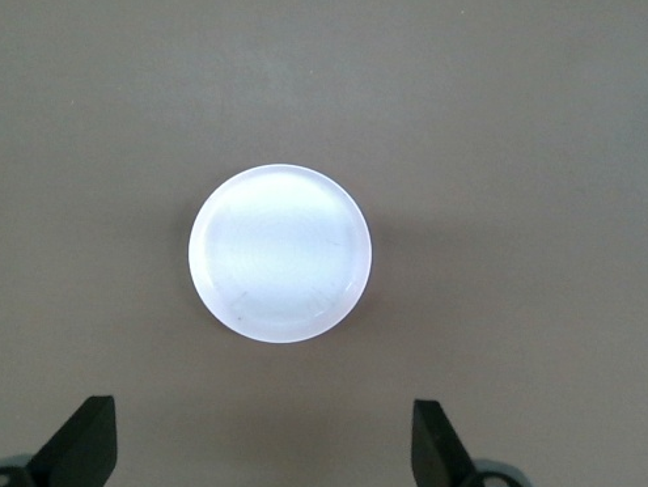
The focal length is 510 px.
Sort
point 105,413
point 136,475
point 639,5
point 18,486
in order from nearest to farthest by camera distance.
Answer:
point 18,486, point 105,413, point 639,5, point 136,475

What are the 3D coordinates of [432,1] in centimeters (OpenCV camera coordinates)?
(10.7, -23.9, 49.5)

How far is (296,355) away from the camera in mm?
553

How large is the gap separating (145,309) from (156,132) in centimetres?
18.6

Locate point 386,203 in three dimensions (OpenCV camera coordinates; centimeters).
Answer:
(6.5, -4.2, 52.8)

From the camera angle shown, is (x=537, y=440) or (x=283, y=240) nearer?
(x=283, y=240)

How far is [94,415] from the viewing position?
13.4 cm

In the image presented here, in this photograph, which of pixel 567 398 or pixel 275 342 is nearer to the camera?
pixel 275 342

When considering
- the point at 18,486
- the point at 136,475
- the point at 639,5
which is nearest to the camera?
the point at 18,486

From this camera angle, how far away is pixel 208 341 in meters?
0.544

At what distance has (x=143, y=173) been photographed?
19.97 inches

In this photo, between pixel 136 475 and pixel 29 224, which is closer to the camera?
pixel 29 224

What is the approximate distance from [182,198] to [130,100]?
0.362ft

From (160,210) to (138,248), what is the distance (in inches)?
1.85

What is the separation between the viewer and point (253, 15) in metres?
0.486

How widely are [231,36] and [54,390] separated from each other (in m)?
0.422

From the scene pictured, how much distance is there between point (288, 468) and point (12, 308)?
0.348m

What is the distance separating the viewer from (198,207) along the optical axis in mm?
518

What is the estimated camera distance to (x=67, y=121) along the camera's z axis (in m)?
0.493

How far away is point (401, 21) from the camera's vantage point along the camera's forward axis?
49.7 cm

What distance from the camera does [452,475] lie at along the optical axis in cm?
11.7

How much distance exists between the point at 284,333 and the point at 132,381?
0.579 feet

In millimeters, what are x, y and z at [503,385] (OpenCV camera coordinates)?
(198, 157, 573)
